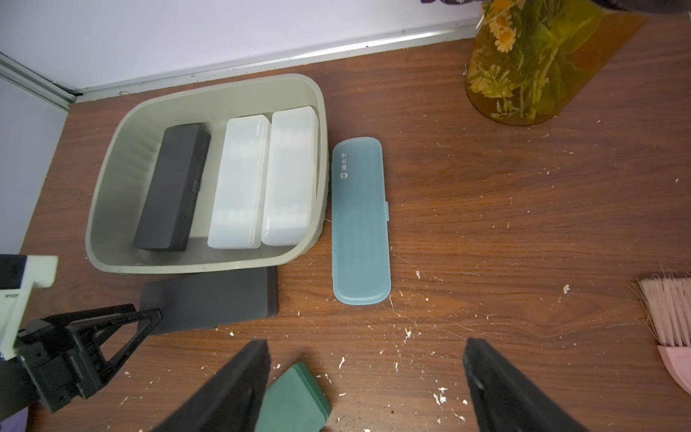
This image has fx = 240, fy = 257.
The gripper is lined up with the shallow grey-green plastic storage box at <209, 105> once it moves 236 millimeters to the left and 64 millimeters up.
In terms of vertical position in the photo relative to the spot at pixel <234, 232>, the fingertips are further down.
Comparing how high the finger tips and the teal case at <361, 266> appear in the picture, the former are lower.
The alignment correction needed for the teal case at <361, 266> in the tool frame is 8 millimeters to the right and 104 millimeters down.
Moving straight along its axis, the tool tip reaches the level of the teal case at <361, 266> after 190 millimeters.
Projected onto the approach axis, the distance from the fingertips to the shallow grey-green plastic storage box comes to 360 millimeters.
